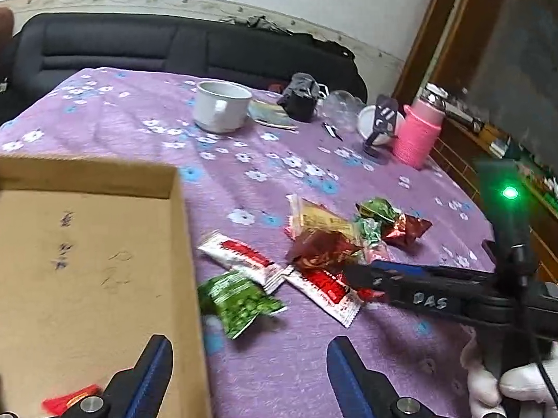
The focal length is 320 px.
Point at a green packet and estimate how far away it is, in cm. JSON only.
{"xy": [229, 296], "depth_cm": 21.0}
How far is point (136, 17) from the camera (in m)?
1.139
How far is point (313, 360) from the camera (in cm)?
22.3
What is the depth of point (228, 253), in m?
0.256
